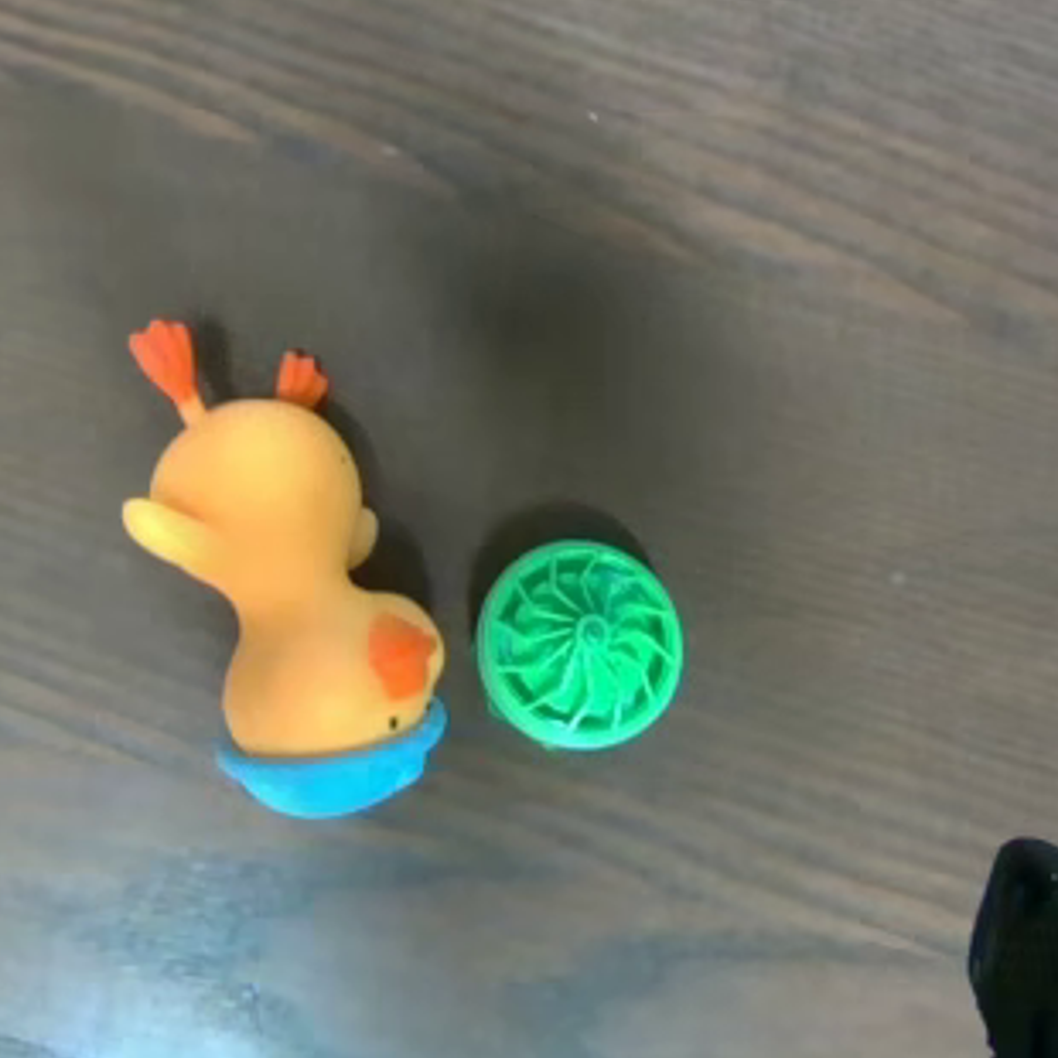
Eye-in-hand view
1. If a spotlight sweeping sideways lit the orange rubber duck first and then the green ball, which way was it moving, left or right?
right
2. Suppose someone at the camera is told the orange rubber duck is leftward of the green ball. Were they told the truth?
yes
